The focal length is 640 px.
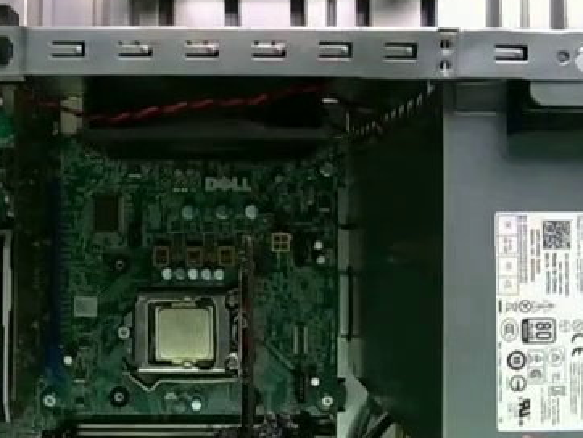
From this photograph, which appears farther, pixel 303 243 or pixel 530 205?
pixel 303 243

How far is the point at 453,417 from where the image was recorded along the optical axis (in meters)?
0.23

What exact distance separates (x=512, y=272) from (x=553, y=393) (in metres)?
0.04

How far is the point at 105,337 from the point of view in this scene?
1.167 ft

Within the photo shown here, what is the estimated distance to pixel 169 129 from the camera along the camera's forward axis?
22.0cm

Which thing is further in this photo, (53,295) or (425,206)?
(53,295)

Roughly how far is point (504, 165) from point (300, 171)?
0.499 ft

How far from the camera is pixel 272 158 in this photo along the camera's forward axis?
0.37 meters

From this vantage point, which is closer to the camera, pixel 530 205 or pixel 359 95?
pixel 530 205

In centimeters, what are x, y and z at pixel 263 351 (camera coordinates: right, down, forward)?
(-1.7, 7.6, 36.8)

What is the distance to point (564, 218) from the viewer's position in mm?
240

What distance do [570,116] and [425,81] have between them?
0.05 m

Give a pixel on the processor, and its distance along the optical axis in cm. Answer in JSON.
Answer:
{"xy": [182, 330], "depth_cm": 35.6}

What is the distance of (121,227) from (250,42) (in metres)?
0.18

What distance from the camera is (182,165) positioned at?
363mm

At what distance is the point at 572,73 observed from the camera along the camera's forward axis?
0.742ft

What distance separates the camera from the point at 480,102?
0.769ft

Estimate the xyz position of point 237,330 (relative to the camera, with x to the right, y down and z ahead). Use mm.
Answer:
(-31, 63, 363)
